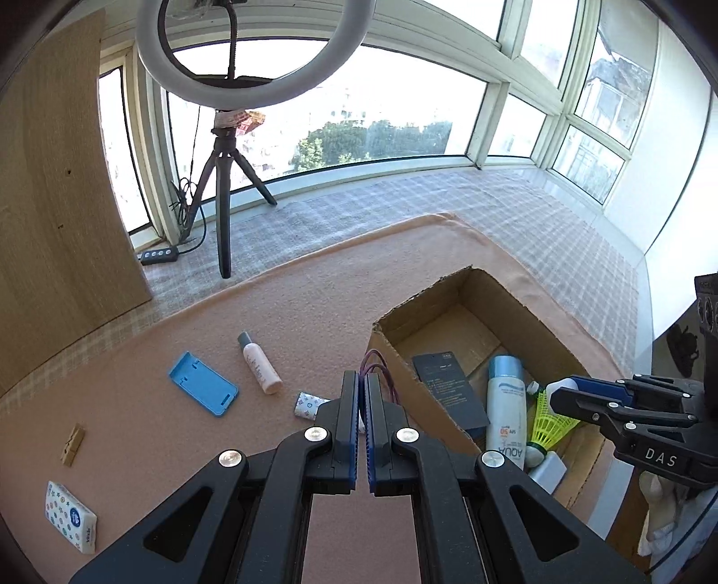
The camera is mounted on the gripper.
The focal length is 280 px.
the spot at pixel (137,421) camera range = 19.9 centimetres
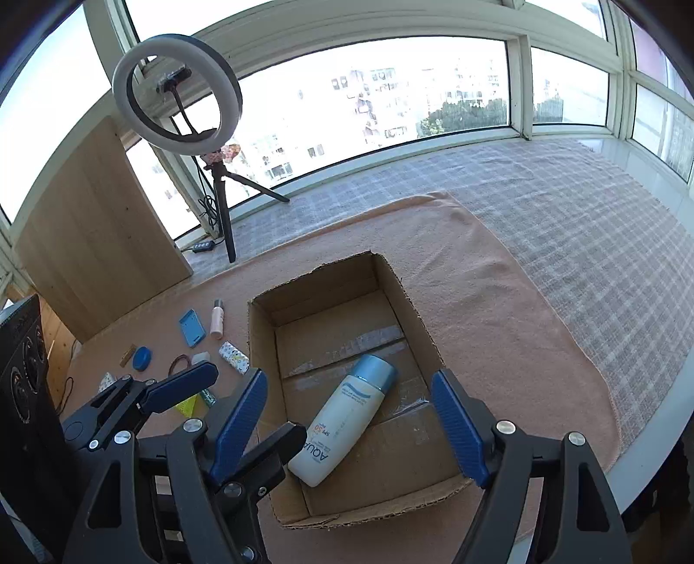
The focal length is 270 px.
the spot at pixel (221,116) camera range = 26.7 centimetres
